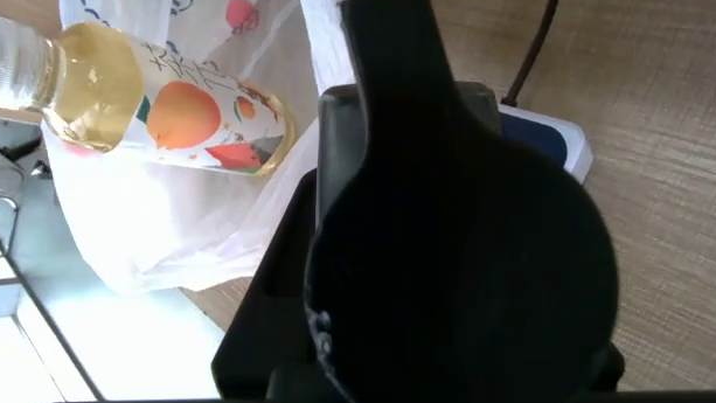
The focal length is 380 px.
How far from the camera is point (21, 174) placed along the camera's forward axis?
86.30 inches

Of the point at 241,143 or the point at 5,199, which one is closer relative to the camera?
the point at 241,143

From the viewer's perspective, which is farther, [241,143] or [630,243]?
[241,143]

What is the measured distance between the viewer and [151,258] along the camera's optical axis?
275mm

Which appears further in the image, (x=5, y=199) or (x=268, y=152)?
(x=5, y=199)

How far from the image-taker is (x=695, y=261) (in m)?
0.159

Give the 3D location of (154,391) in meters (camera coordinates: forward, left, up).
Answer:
(1.490, 0.805, -0.756)

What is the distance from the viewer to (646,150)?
172mm

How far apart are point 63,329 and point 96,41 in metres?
2.311

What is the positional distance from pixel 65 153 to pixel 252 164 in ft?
0.438

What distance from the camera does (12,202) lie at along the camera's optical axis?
7.506 feet

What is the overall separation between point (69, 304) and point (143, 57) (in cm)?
224.7

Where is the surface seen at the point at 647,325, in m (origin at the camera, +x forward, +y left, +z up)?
(0.165, -0.126, -0.054)

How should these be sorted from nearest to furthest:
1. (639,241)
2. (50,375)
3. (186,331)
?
1. (639,241)
2. (186,331)
3. (50,375)

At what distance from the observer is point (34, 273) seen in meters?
2.150

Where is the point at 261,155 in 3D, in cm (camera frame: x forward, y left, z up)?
(27.0, 6.9, 3.2)

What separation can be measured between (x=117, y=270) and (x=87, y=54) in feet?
0.492

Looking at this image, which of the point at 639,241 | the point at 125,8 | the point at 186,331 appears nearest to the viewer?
the point at 639,241

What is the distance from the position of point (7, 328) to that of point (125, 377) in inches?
41.40

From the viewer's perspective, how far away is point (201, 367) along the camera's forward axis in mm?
1358

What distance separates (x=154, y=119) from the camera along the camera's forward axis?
0.199m

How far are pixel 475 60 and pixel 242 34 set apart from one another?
0.615 feet

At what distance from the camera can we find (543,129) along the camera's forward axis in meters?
0.180
